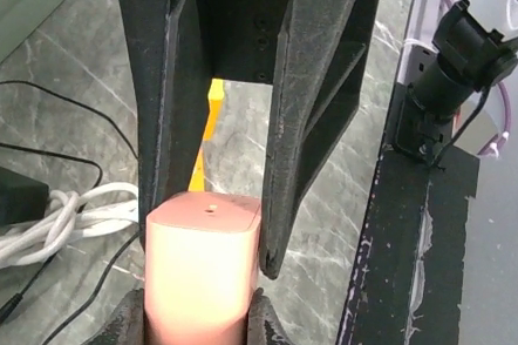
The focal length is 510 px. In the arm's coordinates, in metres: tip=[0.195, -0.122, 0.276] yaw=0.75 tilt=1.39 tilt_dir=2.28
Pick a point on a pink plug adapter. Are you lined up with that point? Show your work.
Pink plug adapter: at (200, 232)
Spot straight below the gripper: (205, 294)
Offset right in the image ≈ -0.009 m
Offset up in the image ≈ 0.001 m
Image right, in the arm's axes = (cos(yaw), sin(yaw)) = (cos(0.75), sin(0.75)) = (0.732, 0.682)
Image up, in the arm's axes = (-sin(yaw), cos(yaw)) = (-0.682, 0.732)
Move = offset right × image right + offset up × image up = -0.009 × (0.732, 0.682) + 0.001 × (-0.682, 0.732) = (-0.007, -0.005) m
New position = tip + move = (0.195, -0.122) + (-0.007, -0.005) = (0.188, -0.127) m
Length of the move = √((-0.007)² + (-0.005)²) = 0.009 m
Lined up (within 0.02 m)? 0.009 < 0.02, so yes
